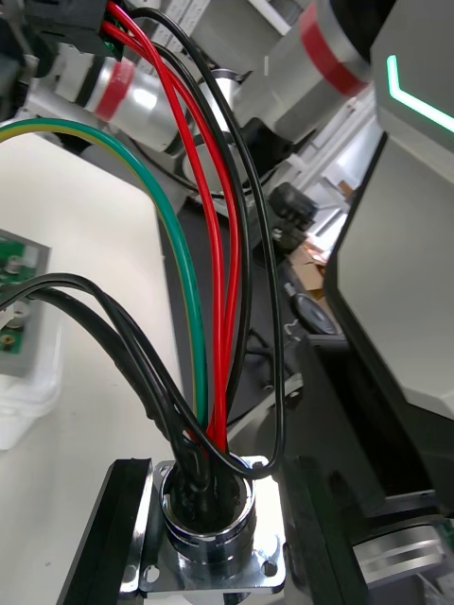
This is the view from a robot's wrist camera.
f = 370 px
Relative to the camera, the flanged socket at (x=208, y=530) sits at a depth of 8.4 cm.
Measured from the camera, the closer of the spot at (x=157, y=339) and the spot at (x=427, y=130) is the spot at (x=427, y=130).
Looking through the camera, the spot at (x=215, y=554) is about 8.3 cm away.
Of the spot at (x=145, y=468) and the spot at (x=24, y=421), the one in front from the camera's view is the spot at (x=145, y=468).
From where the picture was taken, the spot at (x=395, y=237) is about 19.0 cm away.
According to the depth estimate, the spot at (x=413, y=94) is 16.8 cm from the camera.
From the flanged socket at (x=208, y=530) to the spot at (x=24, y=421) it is 29.5 cm.
